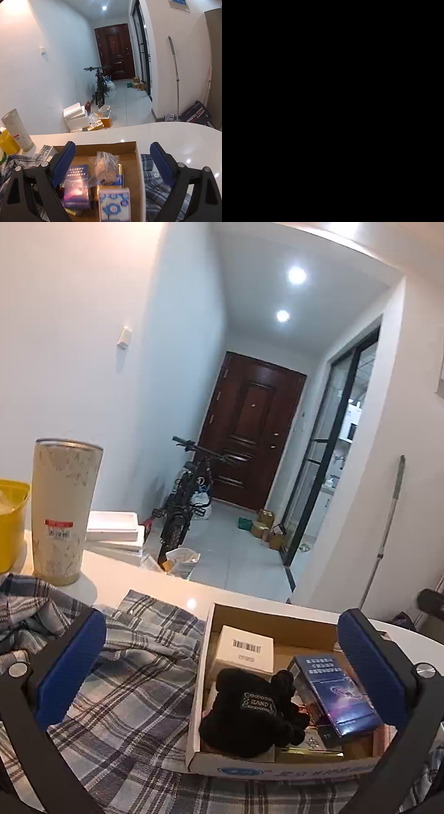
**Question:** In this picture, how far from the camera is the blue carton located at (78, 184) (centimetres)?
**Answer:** About 15.1 centimeters.

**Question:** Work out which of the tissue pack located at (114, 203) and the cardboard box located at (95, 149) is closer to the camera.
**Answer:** The tissue pack.

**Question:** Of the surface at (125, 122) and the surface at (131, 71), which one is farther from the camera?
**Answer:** The surface at (131, 71).

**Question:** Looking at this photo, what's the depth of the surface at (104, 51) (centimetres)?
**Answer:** About 340.9 centimeters.

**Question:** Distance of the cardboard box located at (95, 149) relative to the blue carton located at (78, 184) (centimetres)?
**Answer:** About 10.9 centimeters.

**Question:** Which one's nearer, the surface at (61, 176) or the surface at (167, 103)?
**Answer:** The surface at (61, 176).

